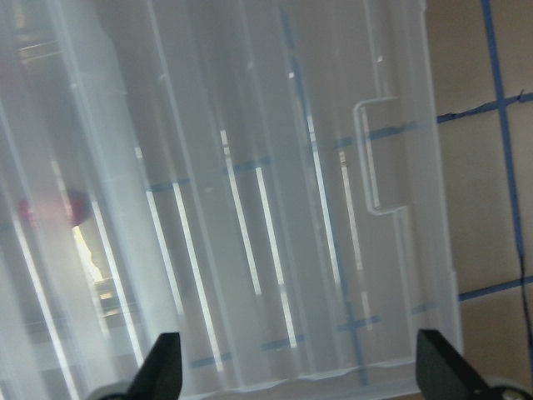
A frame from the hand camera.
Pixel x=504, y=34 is zero centimetres above the work surface.
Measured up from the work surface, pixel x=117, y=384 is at two centimetres.
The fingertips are thirty-two centimetres off the work surface.
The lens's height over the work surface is forty-six centimetres.
